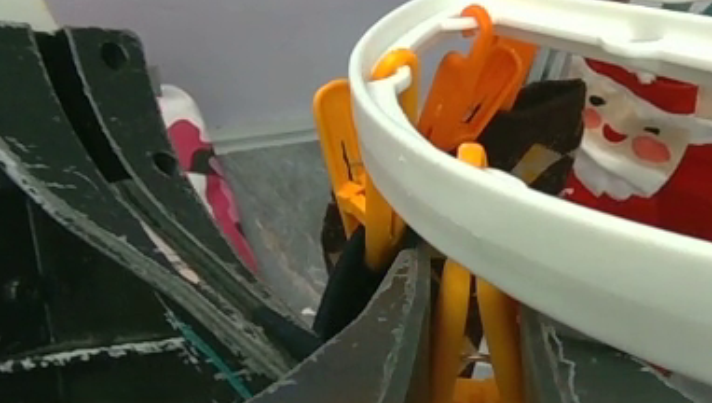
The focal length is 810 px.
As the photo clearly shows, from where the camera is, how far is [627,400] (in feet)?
0.26

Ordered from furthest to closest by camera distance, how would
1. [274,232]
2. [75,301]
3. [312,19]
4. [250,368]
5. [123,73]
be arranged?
[312,19], [274,232], [123,73], [75,301], [250,368]

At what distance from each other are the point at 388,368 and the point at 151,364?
0.09 m

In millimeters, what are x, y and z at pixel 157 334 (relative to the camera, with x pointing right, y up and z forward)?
(-39, -27, 173)

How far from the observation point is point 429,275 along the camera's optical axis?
0.13 meters

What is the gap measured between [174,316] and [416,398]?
0.10 metres

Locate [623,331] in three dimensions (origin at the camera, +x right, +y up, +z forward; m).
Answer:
(0.034, -0.017, 0.099)

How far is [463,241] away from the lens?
12.7 cm

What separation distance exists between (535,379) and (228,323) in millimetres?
85

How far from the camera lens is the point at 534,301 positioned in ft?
0.36

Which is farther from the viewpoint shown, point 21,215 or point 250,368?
point 21,215

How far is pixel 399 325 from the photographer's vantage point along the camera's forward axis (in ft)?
0.34

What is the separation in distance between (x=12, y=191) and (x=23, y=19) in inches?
2.09

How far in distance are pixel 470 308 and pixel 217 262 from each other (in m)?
0.07

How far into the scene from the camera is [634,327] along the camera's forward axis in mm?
98

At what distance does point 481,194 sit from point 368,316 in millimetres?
26

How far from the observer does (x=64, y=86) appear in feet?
0.66

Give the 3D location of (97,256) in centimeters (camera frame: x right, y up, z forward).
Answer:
(-5.2, -1.1, 17.9)

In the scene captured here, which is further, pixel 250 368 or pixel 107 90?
pixel 107 90

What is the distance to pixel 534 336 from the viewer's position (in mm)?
100

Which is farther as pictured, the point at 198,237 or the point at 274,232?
the point at 274,232

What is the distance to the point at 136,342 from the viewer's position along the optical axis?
6.87 inches

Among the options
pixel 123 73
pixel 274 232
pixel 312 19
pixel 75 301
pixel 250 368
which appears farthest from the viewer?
pixel 312 19
